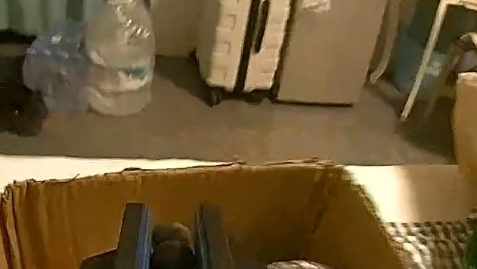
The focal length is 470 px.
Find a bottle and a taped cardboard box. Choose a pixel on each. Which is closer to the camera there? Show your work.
Bottle: at (120, 47), depth ≈ 160.1 cm
Taped cardboard box: at (309, 211), depth ≈ 35.3 cm
Comparison: 35.3 < 160.1
Closer to the camera: taped cardboard box
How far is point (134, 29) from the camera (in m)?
1.596
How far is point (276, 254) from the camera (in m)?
0.375
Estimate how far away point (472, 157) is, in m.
0.510
